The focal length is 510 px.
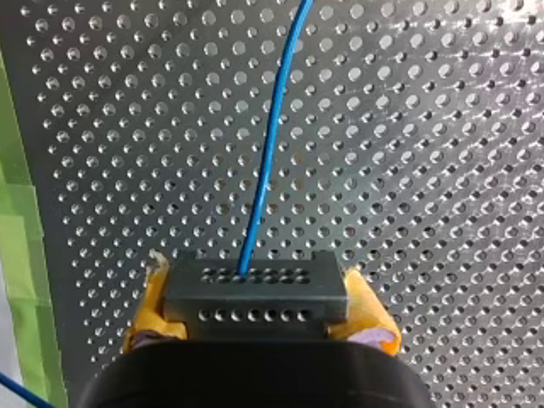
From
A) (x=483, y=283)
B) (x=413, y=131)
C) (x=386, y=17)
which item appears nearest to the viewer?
(x=386, y=17)

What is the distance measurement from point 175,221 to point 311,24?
18.1cm

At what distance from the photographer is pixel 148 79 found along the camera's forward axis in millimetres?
370

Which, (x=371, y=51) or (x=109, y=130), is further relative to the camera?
(x=109, y=130)

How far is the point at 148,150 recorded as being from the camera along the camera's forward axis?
390 millimetres

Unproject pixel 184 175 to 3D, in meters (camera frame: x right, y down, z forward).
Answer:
(-0.068, -0.022, 0.396)

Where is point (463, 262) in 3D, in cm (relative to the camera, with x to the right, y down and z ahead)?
(15.0, 4.6, 41.1)

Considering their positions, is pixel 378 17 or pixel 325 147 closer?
pixel 378 17

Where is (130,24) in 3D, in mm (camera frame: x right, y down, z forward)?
(-99, -125, 357)

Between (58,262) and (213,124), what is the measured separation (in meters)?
0.185

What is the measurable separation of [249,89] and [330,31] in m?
0.068

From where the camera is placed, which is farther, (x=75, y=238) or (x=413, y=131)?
(x=75, y=238)

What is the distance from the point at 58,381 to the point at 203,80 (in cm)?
32.3

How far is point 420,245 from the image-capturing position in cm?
40.7

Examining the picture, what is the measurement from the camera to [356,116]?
0.372m

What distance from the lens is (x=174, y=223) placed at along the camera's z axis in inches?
16.21

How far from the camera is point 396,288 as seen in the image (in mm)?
422

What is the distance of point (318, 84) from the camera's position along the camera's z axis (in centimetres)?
36.5

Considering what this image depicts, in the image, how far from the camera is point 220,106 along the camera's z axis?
377 mm

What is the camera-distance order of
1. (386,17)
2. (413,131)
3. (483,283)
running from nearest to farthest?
(386,17)
(413,131)
(483,283)

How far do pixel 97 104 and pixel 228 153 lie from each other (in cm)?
10.4

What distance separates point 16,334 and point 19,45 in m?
0.261

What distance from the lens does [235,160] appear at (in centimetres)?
38.9
